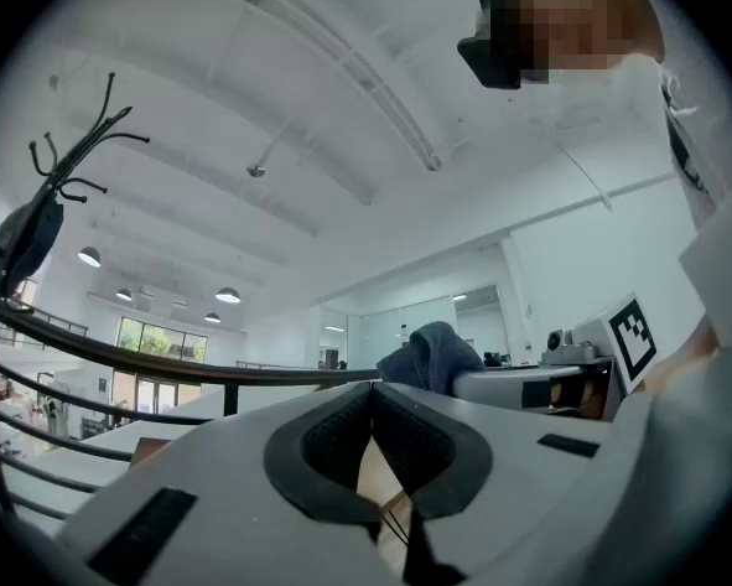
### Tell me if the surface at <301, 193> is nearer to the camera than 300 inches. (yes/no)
yes

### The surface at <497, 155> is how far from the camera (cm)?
approximately 220.6 centimeters

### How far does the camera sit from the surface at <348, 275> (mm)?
approximately 3611 millimeters

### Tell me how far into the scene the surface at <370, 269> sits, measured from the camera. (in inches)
approximately 127.7 inches

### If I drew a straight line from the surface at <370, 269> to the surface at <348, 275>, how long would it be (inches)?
approximately 22.3 inches

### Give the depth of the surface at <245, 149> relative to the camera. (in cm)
approximately 244.6 centimeters

